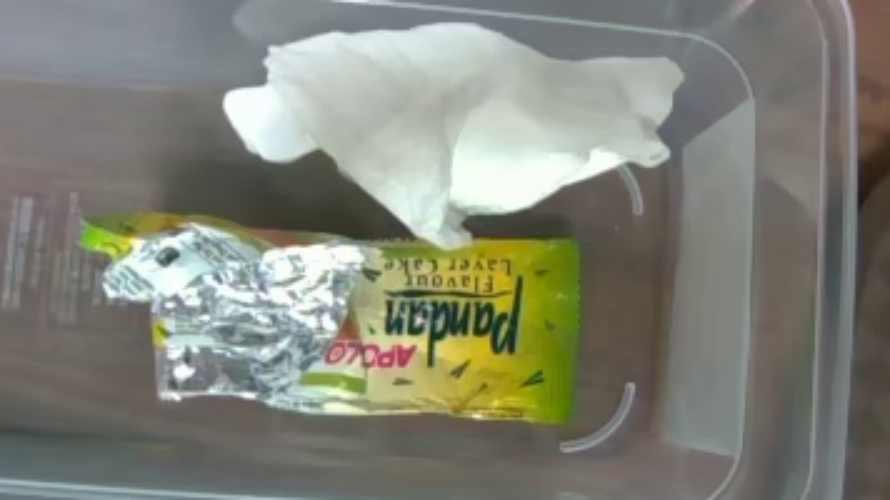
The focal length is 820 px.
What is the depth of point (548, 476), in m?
0.26
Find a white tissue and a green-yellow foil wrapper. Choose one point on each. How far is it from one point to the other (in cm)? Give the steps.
White tissue: pixel (463, 123), depth ≈ 20.6 cm
Green-yellow foil wrapper: pixel (453, 346), depth ≈ 24.1 cm
Difference in the image plane ≈ 5.7 cm
Depth difference = 24.1 - 20.6 = 3.5 cm
Total distance = sqrt(difference in the image plane^2 + depth difference^2) = sqrt(5.7^2 + 3.5^2) = 6.7 cm
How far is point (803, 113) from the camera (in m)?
0.17
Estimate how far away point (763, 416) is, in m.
0.18
